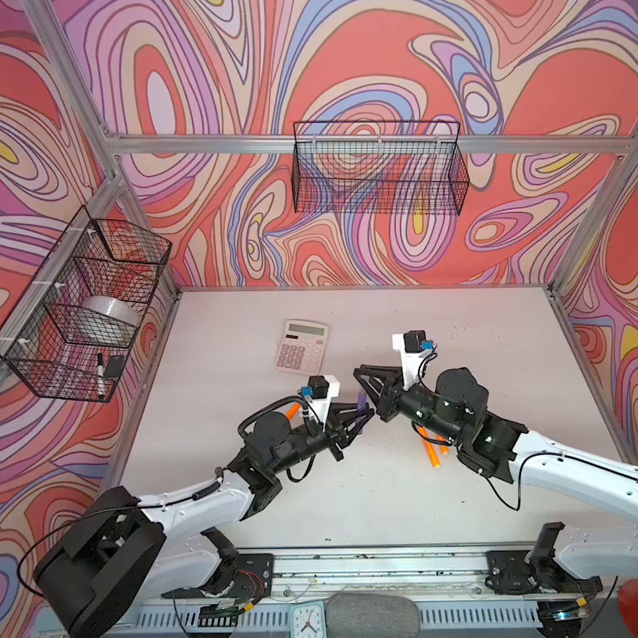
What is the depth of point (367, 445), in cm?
91.5
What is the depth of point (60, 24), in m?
0.752
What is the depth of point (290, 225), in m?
1.114
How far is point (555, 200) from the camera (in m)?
1.081
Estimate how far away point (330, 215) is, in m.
1.098
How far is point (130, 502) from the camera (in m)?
0.457
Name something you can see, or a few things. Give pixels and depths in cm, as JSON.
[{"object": "silver tape roll", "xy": [119, 311], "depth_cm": 74.6}, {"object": "pink calculator", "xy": [300, 349], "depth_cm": 106.3}, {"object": "aluminium base rail", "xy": [437, 573], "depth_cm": 76.0}]
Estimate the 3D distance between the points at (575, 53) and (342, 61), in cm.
47.4
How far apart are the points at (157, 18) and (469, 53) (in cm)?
61.5
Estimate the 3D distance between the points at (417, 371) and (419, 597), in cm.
42.0
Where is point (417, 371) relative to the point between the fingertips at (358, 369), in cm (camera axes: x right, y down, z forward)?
9.5, -0.4, -5.9
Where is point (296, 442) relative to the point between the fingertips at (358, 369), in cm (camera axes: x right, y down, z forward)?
-10.6, 11.8, -4.0
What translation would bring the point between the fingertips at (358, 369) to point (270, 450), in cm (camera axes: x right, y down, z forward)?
-13.8, 11.4, -9.8
